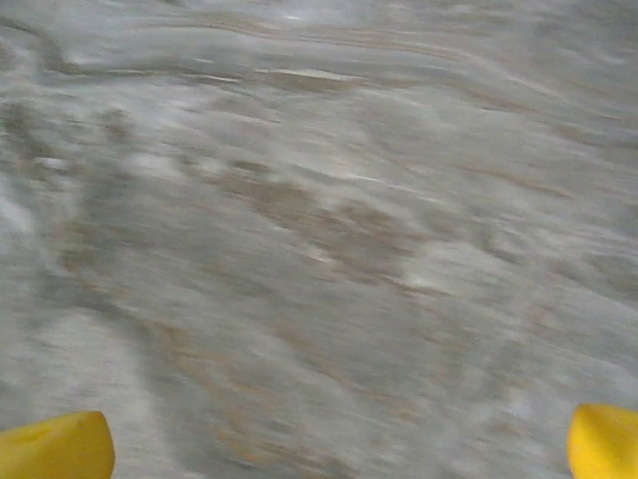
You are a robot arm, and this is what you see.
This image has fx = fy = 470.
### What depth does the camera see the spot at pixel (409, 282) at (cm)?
23.4 cm.

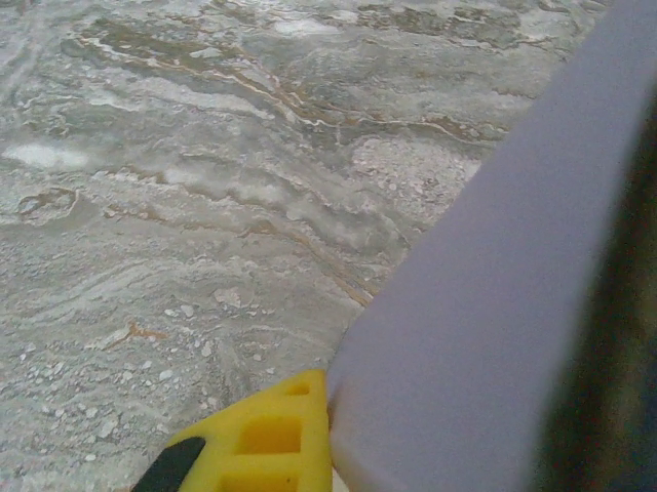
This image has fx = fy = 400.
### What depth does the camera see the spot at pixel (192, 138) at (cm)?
19.0 cm.

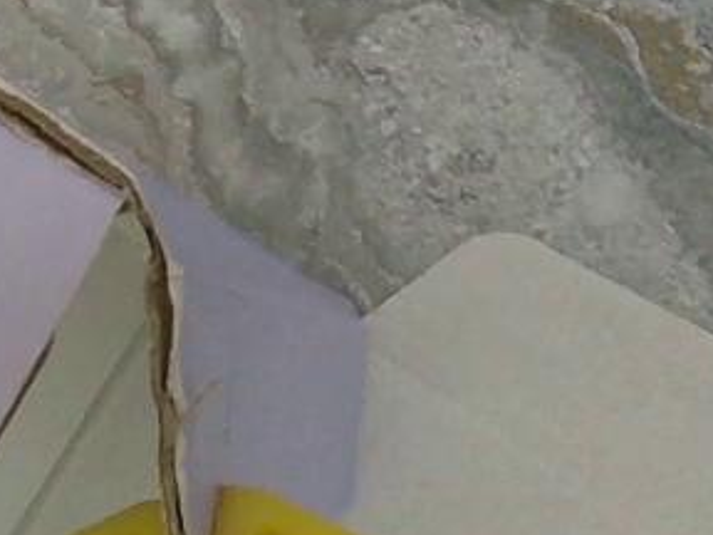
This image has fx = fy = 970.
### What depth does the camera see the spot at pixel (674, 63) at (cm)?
20.9 cm.

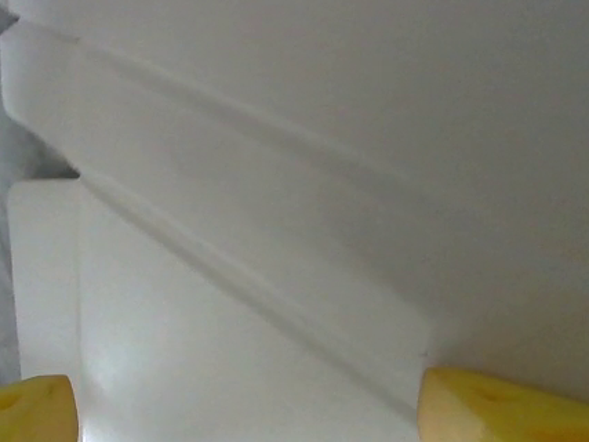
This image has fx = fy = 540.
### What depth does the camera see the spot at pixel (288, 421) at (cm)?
13.1 cm.

